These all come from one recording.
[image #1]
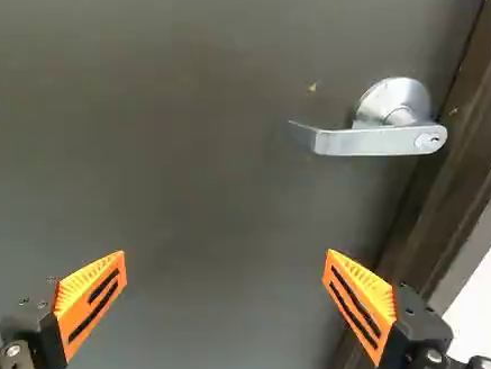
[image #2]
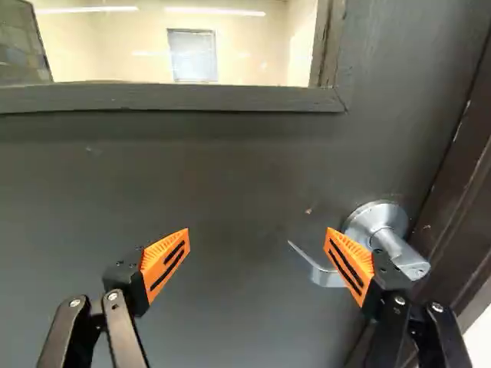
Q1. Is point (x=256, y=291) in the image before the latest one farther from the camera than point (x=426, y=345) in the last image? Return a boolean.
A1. true

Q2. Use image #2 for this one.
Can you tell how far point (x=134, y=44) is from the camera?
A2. about 16.2 centimetres

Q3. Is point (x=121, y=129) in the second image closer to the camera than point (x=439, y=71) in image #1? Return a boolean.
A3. true

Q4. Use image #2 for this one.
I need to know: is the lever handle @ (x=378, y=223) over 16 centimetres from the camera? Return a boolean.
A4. true

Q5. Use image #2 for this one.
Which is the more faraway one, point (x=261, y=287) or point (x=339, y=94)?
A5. point (x=261, y=287)

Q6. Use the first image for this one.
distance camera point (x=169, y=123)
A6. about 29.1 centimetres

